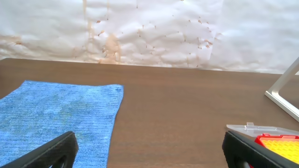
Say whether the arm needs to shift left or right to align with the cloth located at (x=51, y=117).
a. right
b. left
b.
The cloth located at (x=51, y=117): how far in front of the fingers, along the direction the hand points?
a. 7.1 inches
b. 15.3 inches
a.
